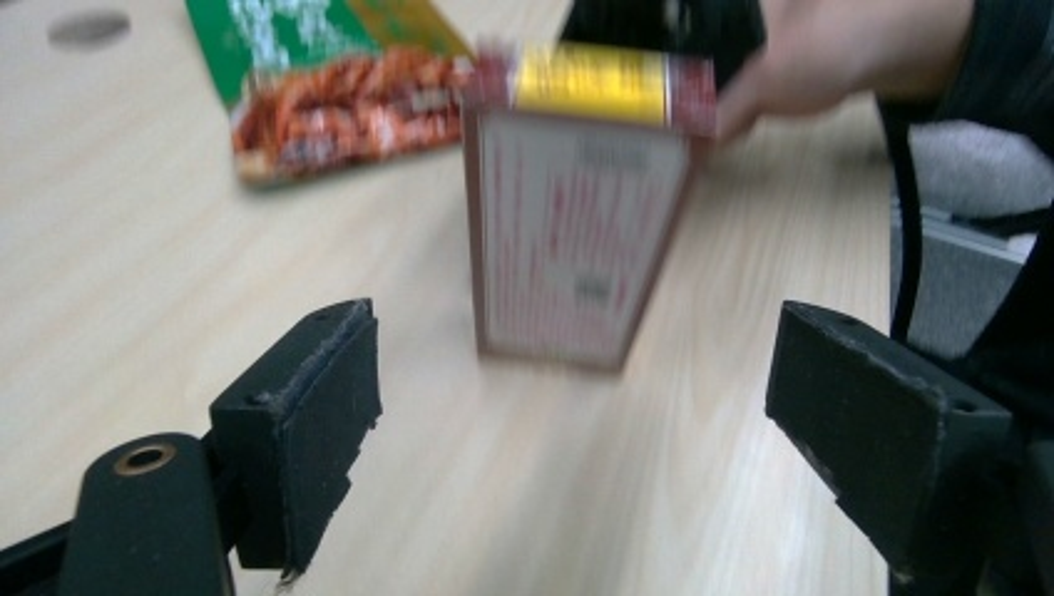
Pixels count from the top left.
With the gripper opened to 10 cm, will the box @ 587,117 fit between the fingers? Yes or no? Yes
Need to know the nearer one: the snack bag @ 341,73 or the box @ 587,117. The box
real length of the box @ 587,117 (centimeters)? 12 cm
